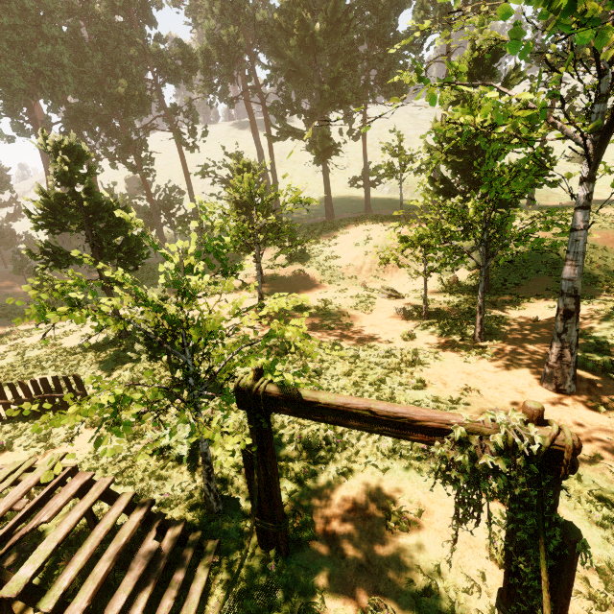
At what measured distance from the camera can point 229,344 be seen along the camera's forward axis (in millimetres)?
6766

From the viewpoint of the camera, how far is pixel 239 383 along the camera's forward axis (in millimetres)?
4430

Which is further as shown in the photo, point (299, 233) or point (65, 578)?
point (299, 233)

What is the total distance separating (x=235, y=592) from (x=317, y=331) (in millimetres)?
11555

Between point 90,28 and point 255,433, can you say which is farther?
point 90,28

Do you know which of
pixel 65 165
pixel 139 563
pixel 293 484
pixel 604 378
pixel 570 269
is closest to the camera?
pixel 139 563

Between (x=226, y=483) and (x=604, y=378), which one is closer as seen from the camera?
(x=226, y=483)

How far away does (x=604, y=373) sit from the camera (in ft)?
32.3

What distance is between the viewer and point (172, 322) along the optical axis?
4.74 meters

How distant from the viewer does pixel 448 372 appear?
10.8 metres

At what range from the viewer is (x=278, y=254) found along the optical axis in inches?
600

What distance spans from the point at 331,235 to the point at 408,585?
90.1 feet

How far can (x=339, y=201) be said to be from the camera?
45.4 meters

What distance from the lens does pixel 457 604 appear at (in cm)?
461

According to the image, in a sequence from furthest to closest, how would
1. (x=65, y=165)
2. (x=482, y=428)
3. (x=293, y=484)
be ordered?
(x=65, y=165) > (x=293, y=484) > (x=482, y=428)

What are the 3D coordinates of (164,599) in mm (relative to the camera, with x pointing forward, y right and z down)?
(4523, -2099, 4304)

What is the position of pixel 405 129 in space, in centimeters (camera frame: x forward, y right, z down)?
(7181, 2300, -4140)

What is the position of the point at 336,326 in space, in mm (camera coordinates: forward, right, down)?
(16406, 1564, 1051)

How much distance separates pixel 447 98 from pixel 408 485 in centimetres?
784

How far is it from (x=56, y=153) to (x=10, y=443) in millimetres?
10536

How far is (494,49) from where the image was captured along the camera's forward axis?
15641 millimetres

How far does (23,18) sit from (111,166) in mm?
11319

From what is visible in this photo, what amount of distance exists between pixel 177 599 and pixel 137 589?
0.75 metres
